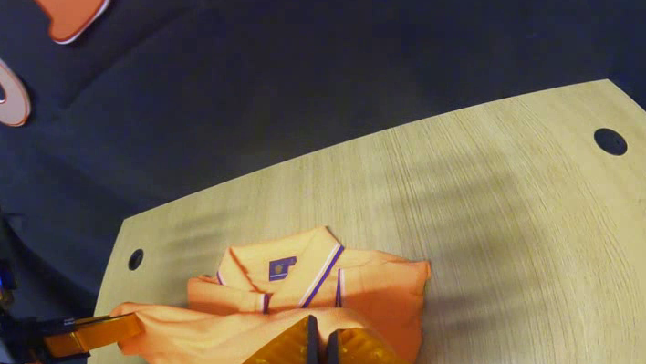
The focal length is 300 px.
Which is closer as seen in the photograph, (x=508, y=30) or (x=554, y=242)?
(x=554, y=242)

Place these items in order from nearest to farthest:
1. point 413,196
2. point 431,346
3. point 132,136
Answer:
point 431,346 → point 413,196 → point 132,136

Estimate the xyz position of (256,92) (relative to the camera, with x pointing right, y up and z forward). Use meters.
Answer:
(-0.083, 0.130, 0.351)

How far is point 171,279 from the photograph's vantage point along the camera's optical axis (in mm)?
391

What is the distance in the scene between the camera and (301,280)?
298mm

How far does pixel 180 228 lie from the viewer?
0.47m

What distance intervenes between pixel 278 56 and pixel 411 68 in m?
0.16

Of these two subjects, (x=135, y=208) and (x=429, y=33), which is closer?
(x=429, y=33)

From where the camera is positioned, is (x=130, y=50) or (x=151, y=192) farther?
(x=151, y=192)

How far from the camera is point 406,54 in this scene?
310 millimetres

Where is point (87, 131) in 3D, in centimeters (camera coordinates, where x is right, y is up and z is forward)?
(-38.8, 10.3, 36.3)

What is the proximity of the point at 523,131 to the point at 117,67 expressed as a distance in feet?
1.74

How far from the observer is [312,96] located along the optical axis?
14.26 inches

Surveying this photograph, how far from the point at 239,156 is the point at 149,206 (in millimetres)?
296

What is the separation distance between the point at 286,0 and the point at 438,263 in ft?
1.10

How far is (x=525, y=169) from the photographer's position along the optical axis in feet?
0.93

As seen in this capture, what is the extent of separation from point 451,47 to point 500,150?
15.4cm

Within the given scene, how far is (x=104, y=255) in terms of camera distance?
2.038 feet

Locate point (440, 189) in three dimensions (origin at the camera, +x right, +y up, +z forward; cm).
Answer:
(13.4, -0.8, 31.8)

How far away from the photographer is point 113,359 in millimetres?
313

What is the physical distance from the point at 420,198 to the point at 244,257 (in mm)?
235

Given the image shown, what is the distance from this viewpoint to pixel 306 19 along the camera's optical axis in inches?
10.57

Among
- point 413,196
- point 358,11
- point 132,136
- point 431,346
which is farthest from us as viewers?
point 132,136
